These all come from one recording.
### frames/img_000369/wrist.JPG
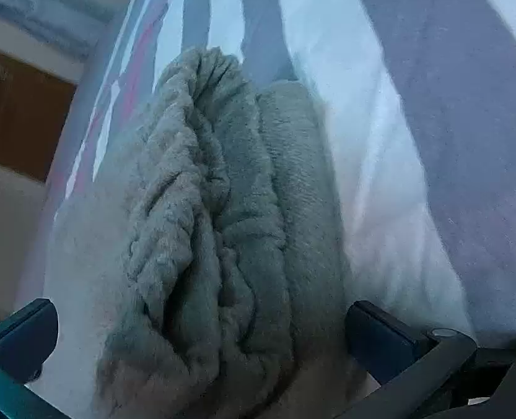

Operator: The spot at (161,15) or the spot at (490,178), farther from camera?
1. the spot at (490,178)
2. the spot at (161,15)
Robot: 2
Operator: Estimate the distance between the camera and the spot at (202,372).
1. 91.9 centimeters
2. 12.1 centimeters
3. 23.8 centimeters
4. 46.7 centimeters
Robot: 2
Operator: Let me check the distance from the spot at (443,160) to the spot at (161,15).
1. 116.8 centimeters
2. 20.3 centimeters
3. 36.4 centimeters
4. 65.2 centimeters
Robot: 4
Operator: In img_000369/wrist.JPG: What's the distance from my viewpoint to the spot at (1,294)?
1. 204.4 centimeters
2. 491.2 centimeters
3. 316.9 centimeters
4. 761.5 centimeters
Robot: 1
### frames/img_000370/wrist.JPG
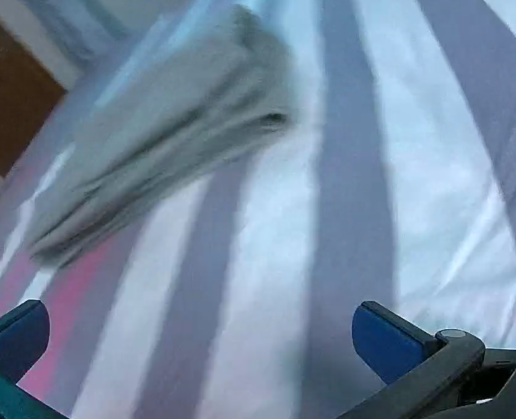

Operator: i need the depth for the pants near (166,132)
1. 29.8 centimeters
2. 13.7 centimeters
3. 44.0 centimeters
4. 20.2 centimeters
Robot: 3
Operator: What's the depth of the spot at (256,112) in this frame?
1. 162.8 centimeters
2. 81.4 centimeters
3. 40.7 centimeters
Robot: 3
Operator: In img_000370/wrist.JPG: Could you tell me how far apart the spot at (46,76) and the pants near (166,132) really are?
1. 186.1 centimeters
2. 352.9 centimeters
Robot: 1
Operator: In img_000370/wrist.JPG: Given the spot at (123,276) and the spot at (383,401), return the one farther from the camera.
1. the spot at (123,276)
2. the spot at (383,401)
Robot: 1
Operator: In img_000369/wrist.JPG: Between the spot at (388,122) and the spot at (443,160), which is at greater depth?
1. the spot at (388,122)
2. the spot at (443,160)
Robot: 1
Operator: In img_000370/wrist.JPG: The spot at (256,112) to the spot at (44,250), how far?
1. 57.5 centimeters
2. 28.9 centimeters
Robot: 2
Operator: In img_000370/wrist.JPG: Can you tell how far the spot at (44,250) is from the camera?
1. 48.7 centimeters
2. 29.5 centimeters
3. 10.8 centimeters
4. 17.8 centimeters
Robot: 1
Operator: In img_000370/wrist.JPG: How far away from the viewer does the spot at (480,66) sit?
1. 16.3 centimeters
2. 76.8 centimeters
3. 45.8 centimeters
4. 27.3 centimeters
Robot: 4
